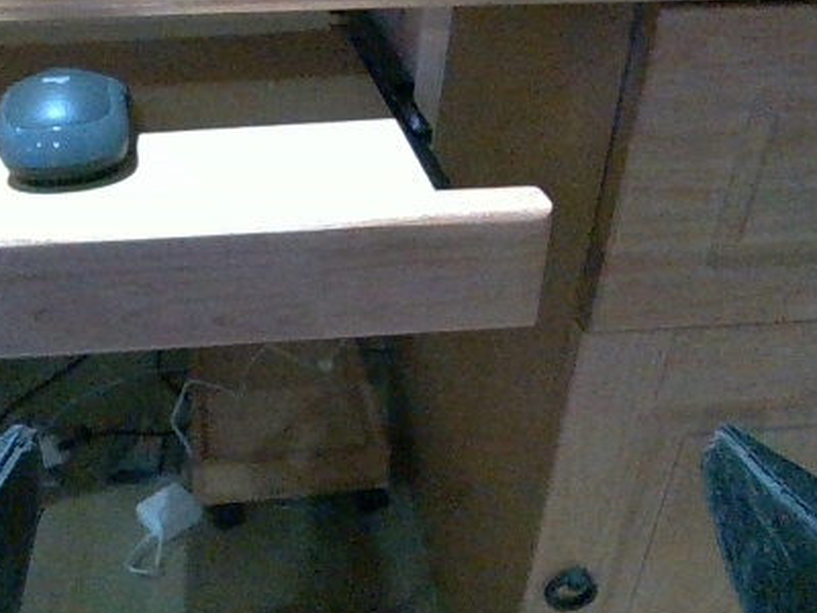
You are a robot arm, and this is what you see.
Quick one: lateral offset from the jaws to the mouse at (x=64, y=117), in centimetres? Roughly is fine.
Just about 10cm left.
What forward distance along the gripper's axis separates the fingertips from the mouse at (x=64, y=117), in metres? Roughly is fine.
That'd be 0.24m.
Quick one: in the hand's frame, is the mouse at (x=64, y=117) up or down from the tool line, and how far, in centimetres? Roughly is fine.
You'd move 4cm down.
